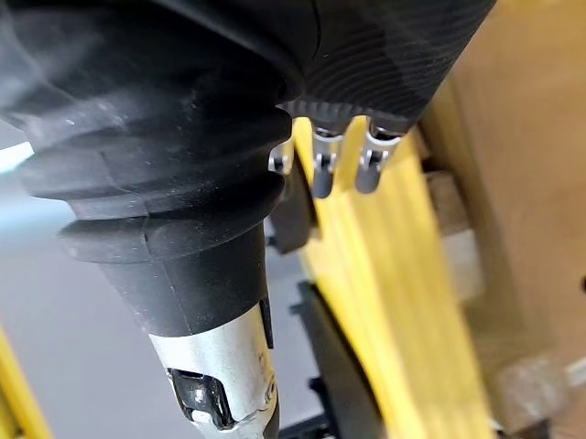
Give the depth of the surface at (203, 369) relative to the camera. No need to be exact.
Approx. 9 cm
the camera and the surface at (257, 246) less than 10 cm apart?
Yes
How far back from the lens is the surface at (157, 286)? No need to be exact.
Approx. 7 cm
